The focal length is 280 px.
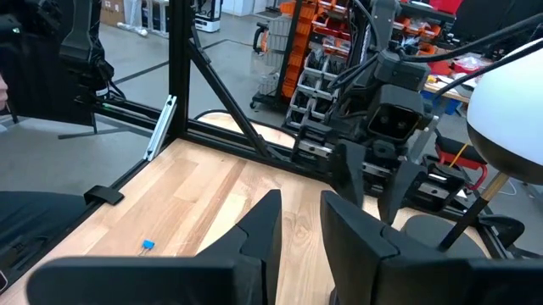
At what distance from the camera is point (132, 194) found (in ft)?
1.582

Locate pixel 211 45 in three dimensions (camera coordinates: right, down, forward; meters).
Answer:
(-0.973, -1.724, 4.306)

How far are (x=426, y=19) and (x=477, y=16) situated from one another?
2268mm

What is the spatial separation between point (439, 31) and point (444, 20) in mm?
66

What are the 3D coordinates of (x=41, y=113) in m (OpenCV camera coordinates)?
(-1.619, -0.284, 1.877)

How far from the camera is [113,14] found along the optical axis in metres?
3.962

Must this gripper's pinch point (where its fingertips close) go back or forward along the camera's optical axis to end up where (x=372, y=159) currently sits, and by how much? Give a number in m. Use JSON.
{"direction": "forward", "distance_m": 0.185}

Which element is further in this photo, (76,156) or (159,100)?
(159,100)

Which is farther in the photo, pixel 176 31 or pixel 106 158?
pixel 106 158

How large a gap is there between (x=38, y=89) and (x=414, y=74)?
2309mm

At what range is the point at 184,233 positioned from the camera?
43.8 centimetres

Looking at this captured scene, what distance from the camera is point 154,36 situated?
4.211m

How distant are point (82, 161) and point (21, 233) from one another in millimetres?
1497

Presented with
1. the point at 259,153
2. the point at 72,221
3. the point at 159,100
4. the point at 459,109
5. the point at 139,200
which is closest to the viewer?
the point at 72,221

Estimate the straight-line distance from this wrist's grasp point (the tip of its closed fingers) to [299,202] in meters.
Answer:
0.450

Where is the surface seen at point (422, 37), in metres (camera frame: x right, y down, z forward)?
(0.988, -0.769, 1.785)

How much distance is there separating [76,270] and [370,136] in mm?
288

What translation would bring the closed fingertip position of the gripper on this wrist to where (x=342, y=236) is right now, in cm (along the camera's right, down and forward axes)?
(1.0, 0.6, -3.0)

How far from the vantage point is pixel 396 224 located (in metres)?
0.547

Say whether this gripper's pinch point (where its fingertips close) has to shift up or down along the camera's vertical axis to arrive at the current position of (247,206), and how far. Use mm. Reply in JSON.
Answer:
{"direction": "down", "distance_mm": 81}

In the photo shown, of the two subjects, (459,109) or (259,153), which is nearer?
(259,153)

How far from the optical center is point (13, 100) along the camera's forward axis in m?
1.831

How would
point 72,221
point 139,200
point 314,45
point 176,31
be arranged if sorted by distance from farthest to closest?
point 314,45
point 176,31
point 139,200
point 72,221

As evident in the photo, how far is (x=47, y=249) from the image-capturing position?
371mm

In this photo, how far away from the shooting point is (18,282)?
0.333 m

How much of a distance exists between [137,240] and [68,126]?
6.611 ft

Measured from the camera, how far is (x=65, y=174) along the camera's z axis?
1.569 m
